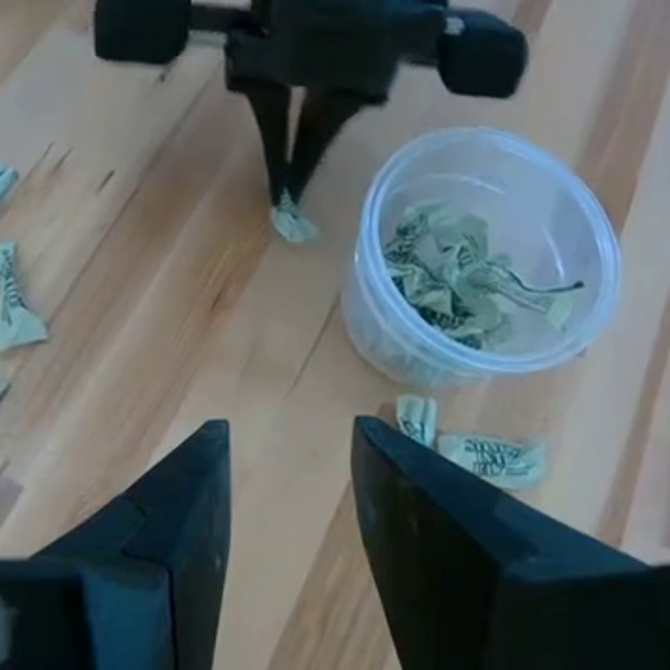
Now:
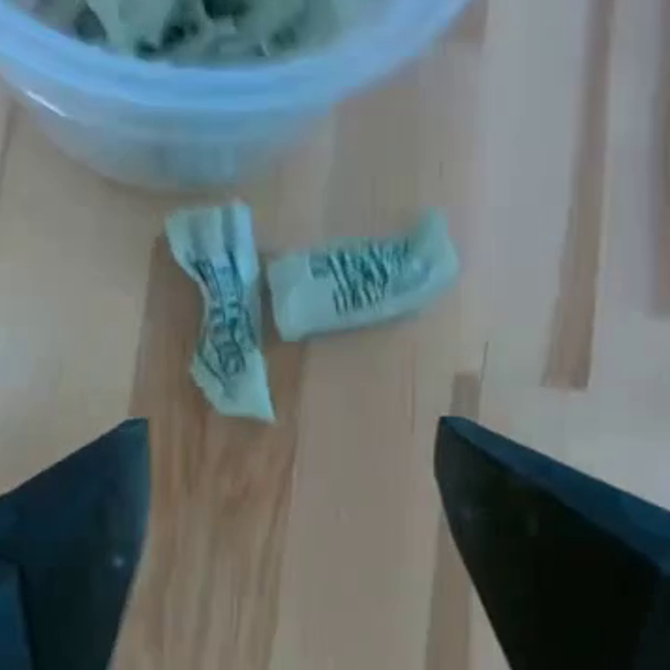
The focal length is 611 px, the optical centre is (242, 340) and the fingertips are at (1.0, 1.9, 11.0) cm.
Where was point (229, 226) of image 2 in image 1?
[426, 410]
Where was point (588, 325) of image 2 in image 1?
[619, 537]
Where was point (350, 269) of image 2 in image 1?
[485, 453]
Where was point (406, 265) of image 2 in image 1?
[516, 462]
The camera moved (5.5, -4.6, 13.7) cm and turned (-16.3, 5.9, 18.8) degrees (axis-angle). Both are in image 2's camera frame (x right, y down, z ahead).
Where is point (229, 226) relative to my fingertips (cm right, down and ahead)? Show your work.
Same point in image 1: (426, 410)
Lens distortion: small
Without the rotation = (426, 410) rotated by (16.3, -5.9, -18.8) degrees = (347, 185)
Disparity in x = 347 - 229 = 118 px
Pixels from centre = 347 - 242 = 105 px
Depth = (focal length × move right - pixels from centre × move ahead) / disparity = (611 × 5.5 - 105 × 13.7) / 118 = (3360.5 - 1438.5) / 118 = 1922 / 118 = 16.3 cm
Right of the camera = (x - centre x) × depth / focal length = (229 - 242) × 16.3 / 611 = -0.3 cm
Down from the camera = (y - centre y) × depth / focal length = (226 - 340) × 16.3 / 611 = -3.0 cm
From the fingertips = (right, down, depth) - fingertips = (-0.3, -3.0, 16.3) - (1.0, 1.9, 11.0) = (-1.3, -4.9, 5.3) cm
Between the fingers? no
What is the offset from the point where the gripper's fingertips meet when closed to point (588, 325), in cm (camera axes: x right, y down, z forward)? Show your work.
Same point in image 1: (619, 537)
Lens distortion: small
Without the rotation = (619, 537) rotated by (16.3, -5.9, -18.8) degrees = (543, 244)
Disparity in y = 244 - 325 = -81 px
Pixels from centre = 244 - 340 = -96 px
Depth = (focal length × move down - pixels from centre × move ahead) / disparity = (611 × (-4.6) - (-96) × 13.7) / (-81) = (-2810.6 - (-1315.2)) / (-81) = -1495.4 / (-81) = 18.5 cm
Right of the camera = (x - centre x) × depth / focal length = (588 - 242) × 18.5 / 611 = 10.5 cm
Down from the camera = (y - centre y) × depth / focal length = (325 - 340) × 18.5 / 611 = -0.5 cm
From the fingertips = (right, down, depth) - fingertips = (10.5, -0.5, 18.5) - (1.0, 1.9, 11.0) = (9.5, -2.4, 7.5) cm
Between the fingers? no
